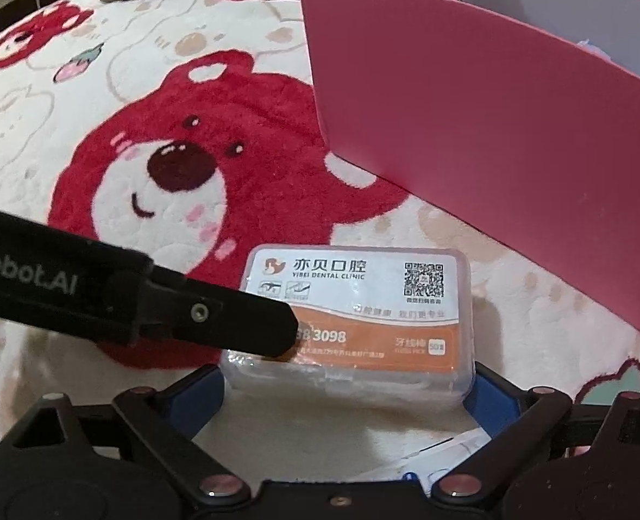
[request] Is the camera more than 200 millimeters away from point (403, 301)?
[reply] No.
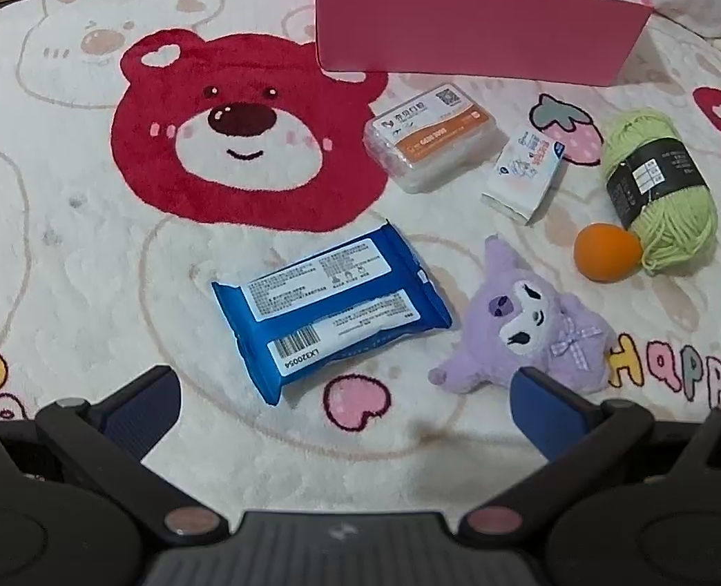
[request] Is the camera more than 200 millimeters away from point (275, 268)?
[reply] Yes.
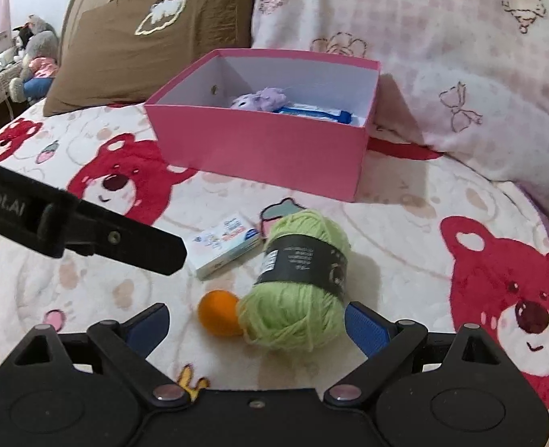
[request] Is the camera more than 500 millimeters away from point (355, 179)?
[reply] No.
